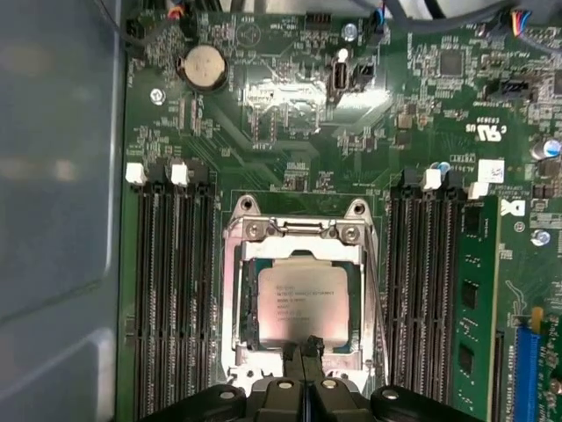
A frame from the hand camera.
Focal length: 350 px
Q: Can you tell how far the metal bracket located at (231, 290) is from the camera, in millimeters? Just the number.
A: 173
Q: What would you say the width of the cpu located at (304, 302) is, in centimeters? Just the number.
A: 4.4
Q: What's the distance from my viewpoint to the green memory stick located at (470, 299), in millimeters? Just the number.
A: 157
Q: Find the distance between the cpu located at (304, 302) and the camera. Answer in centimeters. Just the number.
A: 16.7
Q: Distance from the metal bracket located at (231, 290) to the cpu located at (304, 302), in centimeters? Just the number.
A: 3.7
